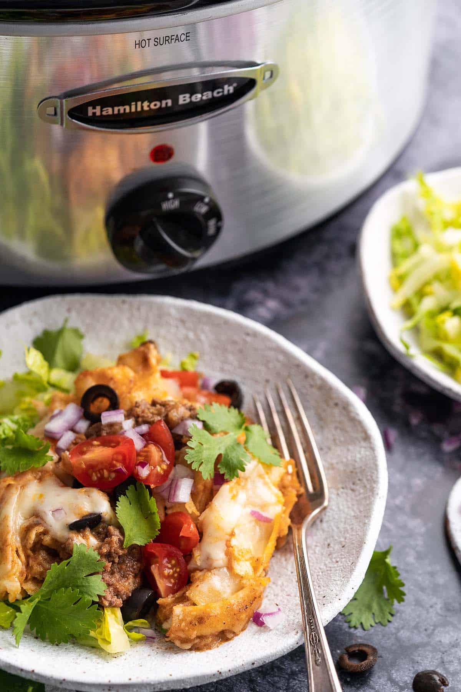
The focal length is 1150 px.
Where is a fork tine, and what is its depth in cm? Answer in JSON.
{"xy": [309, 437], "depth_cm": 47.7}
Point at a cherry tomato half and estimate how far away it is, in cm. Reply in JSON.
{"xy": [103, 461], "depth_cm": 43.2}
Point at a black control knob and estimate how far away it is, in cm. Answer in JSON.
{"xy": [162, 219], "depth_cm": 47.9}
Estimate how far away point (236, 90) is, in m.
0.46
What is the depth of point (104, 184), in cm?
47.5
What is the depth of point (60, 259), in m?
0.51
